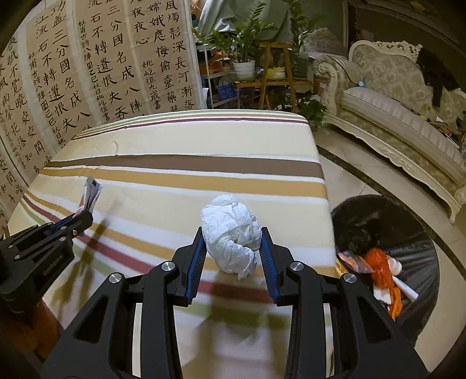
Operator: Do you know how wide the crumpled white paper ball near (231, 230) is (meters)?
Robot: I'd say 0.034 meters.
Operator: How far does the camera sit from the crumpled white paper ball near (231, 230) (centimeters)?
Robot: The crumpled white paper ball near (231, 230) sits about 9.8 centimeters away.
